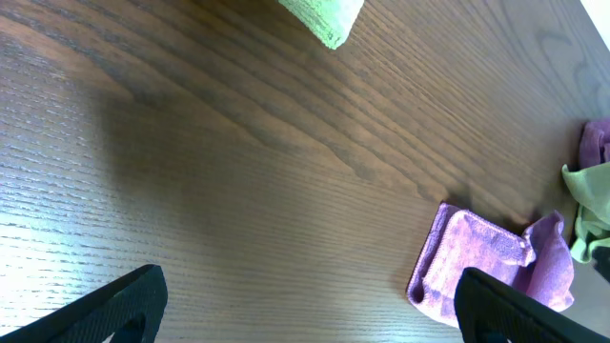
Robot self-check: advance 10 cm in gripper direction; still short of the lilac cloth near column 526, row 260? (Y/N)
Y
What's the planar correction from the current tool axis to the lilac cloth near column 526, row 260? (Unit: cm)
right 28 cm, down 20 cm
